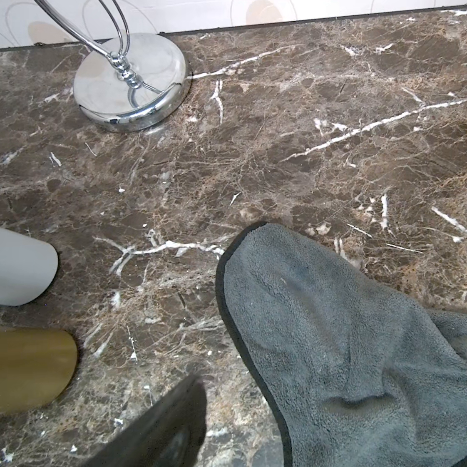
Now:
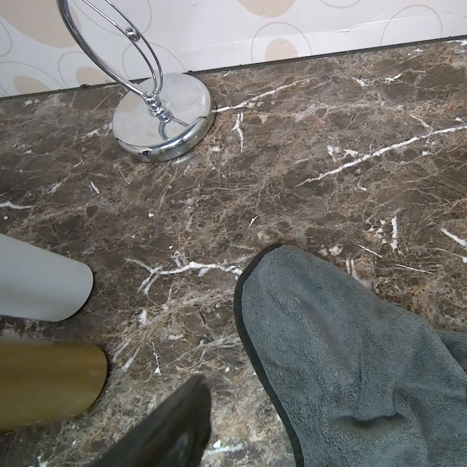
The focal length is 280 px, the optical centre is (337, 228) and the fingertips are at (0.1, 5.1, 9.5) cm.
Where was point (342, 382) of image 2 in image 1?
[331, 364]
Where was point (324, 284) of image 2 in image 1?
[312, 264]
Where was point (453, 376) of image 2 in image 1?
[443, 355]
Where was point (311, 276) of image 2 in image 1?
[298, 256]
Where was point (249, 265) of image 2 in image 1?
[232, 245]
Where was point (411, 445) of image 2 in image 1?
[400, 424]
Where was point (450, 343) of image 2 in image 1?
[440, 323]
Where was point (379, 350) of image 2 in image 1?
[369, 331]
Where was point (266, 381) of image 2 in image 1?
[251, 364]
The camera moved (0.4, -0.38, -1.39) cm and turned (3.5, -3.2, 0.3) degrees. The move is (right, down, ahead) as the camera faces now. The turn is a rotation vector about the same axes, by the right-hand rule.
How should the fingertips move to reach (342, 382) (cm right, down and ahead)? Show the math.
Same point in image 1: (331, 364)
Lens distortion: small
Without the rotation = (331, 364) rotated by (-3.5, 3.2, -0.3) degrees = (347, 386)
Parallax in x = 347 − 342 = 5 px, too small to triangulate
Depth by eye ≈ 24.8 cm
Right of the camera ≈ 0.5 cm
Down from the camera ≈ 12.8 cm
From the fingertips = (right, down, depth) − fingertips = (0.5, 12.8, 24.8) − (0.1, 5.1, 9.5) = (0.4, 7.7, 15.3) cm
Is that point where the fingertips would close? no
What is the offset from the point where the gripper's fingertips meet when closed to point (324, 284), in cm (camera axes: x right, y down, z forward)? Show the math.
Same point in image 1: (312, 264)
Lens distortion: small
Without the rotation = (312, 264) rotated by (-3.5, 3.2, -0.3) degrees = (328, 281)
Parallax in x = 328 − 324 = 4 px, too small to triangulate
Depth by eye ≈ 29.5 cm
Right of the camera ≈ -1.3 cm
Down from the camera ≈ 5.5 cm
From the fingertips = (right, down, depth) − fingertips = (-1.3, 5.5, 29.5) − (0.1, 5.1, 9.5) = (-1.4, 0.4, 20.0) cm
Is that point where the fingertips would close? no
